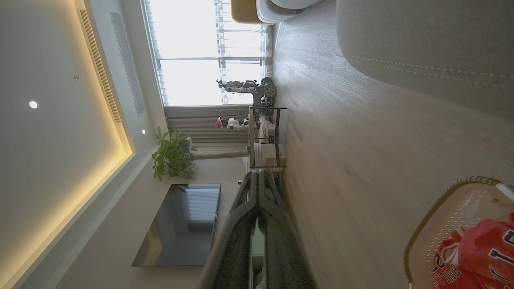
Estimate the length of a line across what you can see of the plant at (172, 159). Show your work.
Real span ≈ 91.9 cm
Opposite edges: (172, 176), (174, 131)
Apparent span = √((174 - 172)² + (176 - 131)²) = 45 px
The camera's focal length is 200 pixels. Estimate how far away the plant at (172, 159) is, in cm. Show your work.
Distance from the camera = focal length × real span / apparent span = 200 × 91.9 / 45 = 408.4 cm
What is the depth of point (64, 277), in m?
2.048
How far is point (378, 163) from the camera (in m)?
0.790
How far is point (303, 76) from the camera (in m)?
1.777
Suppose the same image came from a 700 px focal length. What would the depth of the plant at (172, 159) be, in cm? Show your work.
Distance from the camera = focal length × real span / apparent span = 700 × 91.9 / 45 = 1429.6 cm
